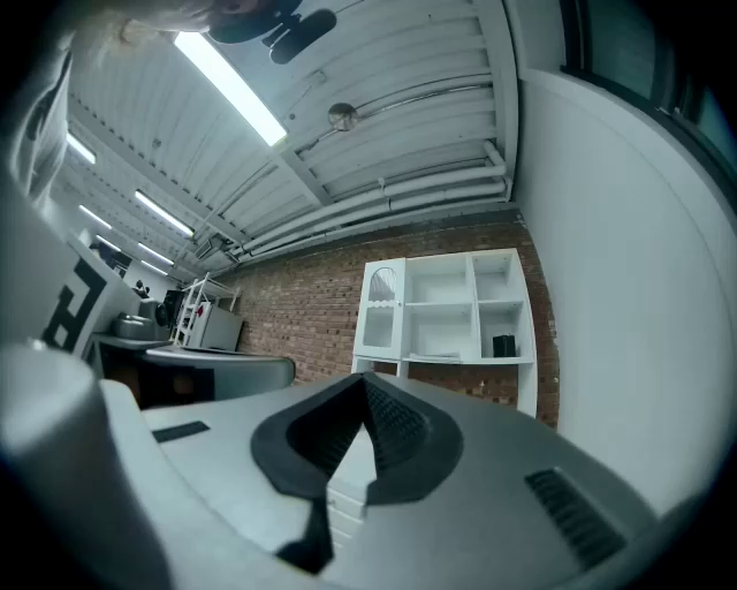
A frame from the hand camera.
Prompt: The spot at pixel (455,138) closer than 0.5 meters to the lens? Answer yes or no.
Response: no

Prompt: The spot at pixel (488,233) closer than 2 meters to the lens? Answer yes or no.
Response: yes

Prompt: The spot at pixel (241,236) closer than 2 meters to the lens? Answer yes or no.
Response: no

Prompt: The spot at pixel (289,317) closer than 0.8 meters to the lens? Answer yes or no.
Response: no

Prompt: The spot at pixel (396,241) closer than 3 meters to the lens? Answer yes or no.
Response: yes

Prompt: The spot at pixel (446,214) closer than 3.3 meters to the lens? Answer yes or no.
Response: yes

